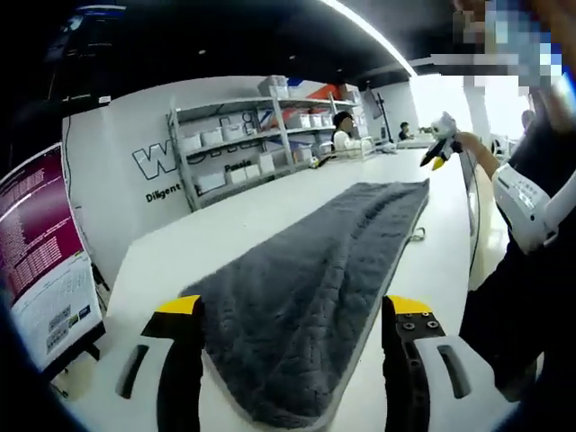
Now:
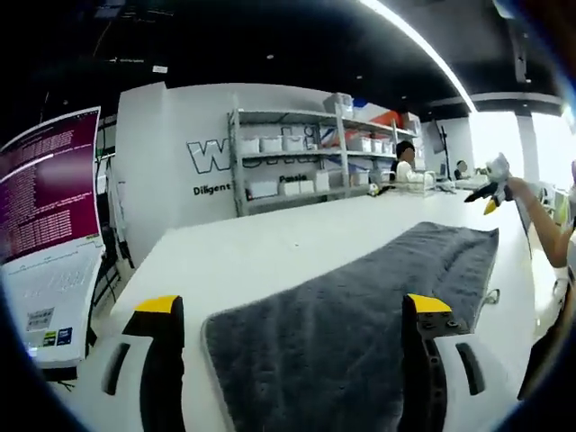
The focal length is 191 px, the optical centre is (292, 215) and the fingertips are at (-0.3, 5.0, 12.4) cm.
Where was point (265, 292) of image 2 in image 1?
[222, 264]
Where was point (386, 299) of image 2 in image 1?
[317, 248]
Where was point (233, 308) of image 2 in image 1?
[198, 280]
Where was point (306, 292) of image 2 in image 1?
[253, 256]
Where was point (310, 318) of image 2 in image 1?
[257, 273]
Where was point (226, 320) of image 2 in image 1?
[194, 290]
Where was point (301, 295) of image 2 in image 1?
[249, 258]
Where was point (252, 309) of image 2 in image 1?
[212, 277]
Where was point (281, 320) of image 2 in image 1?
[235, 280]
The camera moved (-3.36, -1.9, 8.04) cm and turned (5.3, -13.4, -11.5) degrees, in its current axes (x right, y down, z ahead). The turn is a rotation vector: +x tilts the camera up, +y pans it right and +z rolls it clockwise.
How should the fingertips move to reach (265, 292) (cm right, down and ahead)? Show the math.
Same point in image 1: (222, 264)
Lens distortion: too large to triangulate
Depth by eye: about 31.6 cm
Right of the camera: about -4.6 cm
Down from the camera: about 13.7 cm
From the fingertips = (right, down, depth) - fingertips = (-4.6, 13.7, 31.6) - (-0.3, 5.0, 12.4) = (-4.3, 8.7, 19.2) cm
Between the fingers? no
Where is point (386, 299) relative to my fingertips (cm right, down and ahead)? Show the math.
Same point in image 1: (317, 248)
Lens distortion: too large to triangulate
Depth by eye: about 24.2 cm
Right of the camera: about 14.2 cm
Down from the camera: about 12.6 cm
From the fingertips = (right, down, depth) - fingertips = (14.2, 12.6, 24.2) - (-0.3, 5.0, 12.4) = (14.5, 7.6, 11.8) cm
Between the fingers? no
